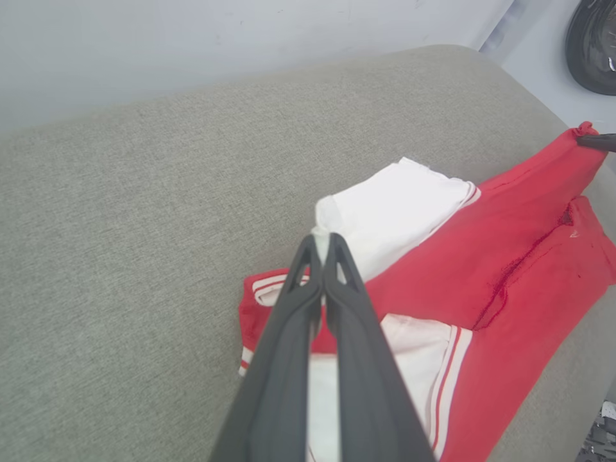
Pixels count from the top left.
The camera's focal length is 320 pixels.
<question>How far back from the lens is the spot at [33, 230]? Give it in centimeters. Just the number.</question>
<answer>23.8</answer>
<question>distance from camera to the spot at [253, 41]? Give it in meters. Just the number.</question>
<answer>0.527</answer>
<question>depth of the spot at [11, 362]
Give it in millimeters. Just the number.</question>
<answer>194</answer>
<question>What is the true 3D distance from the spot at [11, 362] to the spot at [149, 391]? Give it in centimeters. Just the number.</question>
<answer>8.2</answer>
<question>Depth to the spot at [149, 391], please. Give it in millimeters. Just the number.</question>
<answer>199</answer>
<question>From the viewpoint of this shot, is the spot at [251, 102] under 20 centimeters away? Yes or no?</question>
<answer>no</answer>
